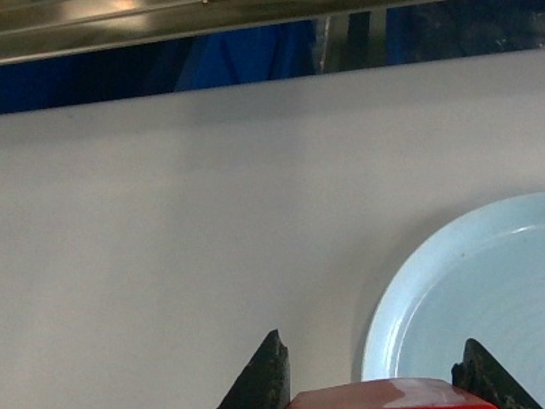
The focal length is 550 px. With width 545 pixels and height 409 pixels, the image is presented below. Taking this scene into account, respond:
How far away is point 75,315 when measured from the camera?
32.4 cm

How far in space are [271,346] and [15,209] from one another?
338mm

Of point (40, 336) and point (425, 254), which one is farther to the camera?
point (40, 336)

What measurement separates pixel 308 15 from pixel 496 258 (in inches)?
6.00

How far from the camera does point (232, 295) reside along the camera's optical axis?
0.986 feet

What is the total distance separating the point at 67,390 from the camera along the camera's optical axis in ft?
0.992

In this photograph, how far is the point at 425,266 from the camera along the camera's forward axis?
0.261m

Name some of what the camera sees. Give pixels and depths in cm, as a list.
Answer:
- bench [147,244]: 33.4 cm

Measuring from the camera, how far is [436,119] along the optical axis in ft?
1.039

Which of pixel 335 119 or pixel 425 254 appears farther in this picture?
pixel 335 119

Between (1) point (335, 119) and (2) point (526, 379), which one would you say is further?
(1) point (335, 119)

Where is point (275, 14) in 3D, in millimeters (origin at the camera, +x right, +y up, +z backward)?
(2, 95, -276)

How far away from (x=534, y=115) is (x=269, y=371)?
273mm

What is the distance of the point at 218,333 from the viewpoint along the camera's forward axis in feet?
0.958

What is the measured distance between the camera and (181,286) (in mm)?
313

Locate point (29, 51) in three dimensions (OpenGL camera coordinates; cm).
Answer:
(-13.6, 8.6, -32.0)

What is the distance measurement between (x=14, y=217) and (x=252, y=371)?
0.339 m

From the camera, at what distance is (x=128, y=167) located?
0.370 metres
